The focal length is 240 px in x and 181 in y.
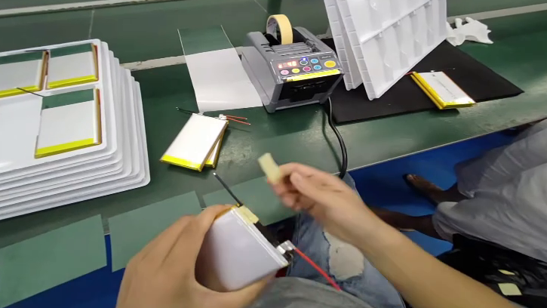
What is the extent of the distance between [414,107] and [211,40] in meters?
0.516

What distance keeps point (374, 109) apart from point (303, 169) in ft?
0.980

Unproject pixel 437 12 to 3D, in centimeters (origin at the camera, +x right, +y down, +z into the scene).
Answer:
(39.4, -44.6, 51.7)

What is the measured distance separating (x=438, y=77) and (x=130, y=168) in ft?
2.033

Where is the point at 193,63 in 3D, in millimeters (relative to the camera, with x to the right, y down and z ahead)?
(-184, -274, 487)

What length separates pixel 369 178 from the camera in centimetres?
124.0

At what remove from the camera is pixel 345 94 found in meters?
0.466

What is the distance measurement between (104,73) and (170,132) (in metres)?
0.162

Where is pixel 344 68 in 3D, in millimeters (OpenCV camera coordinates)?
(133, -211, 419)

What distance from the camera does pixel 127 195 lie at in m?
0.360

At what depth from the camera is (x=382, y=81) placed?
45.7cm

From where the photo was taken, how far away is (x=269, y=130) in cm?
43.1

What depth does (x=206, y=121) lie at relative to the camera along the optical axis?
383mm

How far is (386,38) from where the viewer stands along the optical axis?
0.415m

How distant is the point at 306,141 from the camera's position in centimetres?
43.0

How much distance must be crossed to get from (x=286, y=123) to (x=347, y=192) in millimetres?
234

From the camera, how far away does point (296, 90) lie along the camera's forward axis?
1.186 feet

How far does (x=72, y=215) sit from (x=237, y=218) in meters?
0.301
